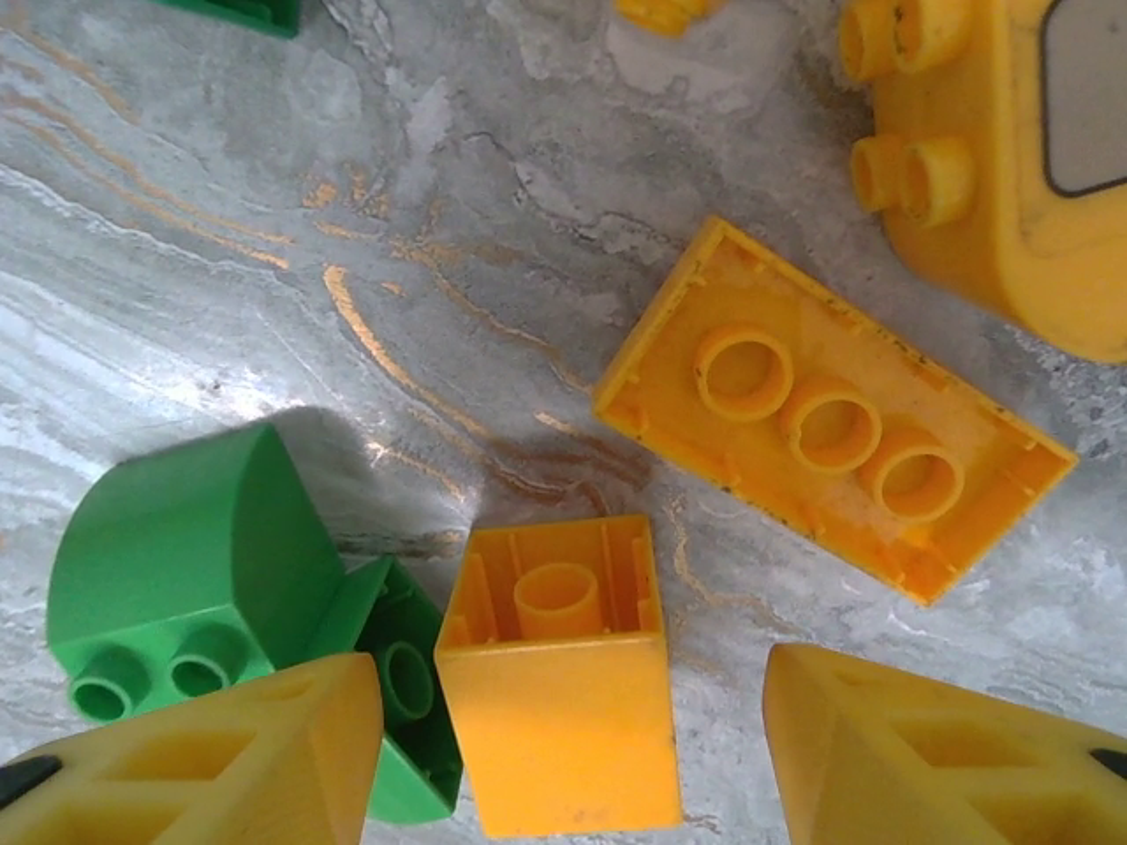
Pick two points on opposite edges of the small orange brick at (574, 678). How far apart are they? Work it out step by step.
Real size ≈ 3.2 cm
Opposite edges: (442, 690), (668, 670)
Size in the image = √((668 − 442)² + (690 − 670)²) = 227 px
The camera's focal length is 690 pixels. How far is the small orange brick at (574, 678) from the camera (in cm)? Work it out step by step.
Distance from the camera = focal length × real size / size in the image = 690 × 3.2 / 227 = 9.7 cm
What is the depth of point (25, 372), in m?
0.113
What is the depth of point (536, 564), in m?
0.116
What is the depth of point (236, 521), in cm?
10.0
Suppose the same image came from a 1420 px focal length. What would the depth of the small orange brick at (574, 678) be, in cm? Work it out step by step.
Distance from the camera = focal length × real size / size in the image = 1420 × 3.2 / 227 = 20.0 cm
